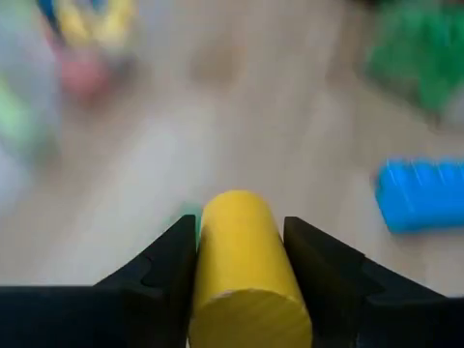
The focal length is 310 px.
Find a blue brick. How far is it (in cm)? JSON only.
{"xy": [437, 196], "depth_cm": 28.2}
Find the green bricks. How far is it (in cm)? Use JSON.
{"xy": [433, 53], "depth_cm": 34.5}
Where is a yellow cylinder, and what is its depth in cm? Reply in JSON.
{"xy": [246, 261], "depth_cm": 7.9}
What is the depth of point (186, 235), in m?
0.087
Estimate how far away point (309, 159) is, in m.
0.304
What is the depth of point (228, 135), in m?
0.289
